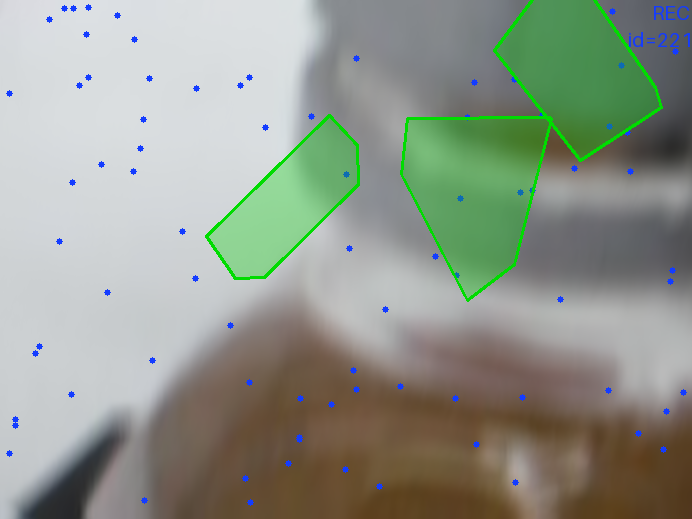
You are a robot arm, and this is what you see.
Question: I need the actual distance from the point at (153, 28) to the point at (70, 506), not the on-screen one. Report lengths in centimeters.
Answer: 53.5 cm

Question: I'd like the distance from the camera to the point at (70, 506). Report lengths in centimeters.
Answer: 10.2 cm

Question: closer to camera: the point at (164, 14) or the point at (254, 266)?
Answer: The point at (254, 266)

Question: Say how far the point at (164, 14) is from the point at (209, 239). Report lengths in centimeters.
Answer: 25.1 cm

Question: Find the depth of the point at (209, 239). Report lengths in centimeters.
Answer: 42.4 cm

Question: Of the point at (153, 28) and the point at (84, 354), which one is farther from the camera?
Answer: The point at (153, 28)

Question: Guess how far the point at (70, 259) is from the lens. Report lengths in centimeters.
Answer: 40.6 cm

